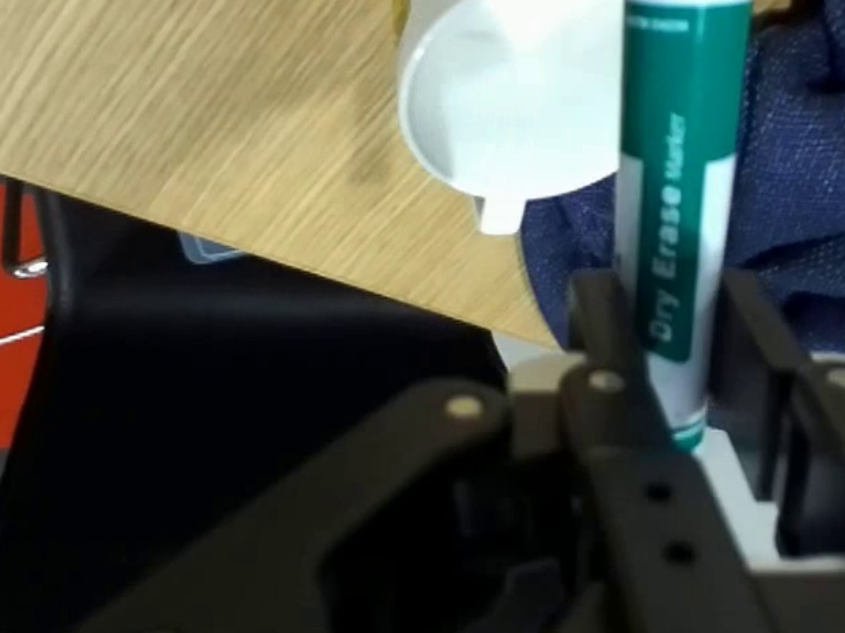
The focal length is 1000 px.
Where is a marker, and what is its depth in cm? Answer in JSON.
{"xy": [685, 116], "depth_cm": 14.3}
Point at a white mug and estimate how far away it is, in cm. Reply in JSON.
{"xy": [514, 76], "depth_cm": 29.4}
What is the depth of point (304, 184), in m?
0.421
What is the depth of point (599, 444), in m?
0.109
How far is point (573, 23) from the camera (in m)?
0.285
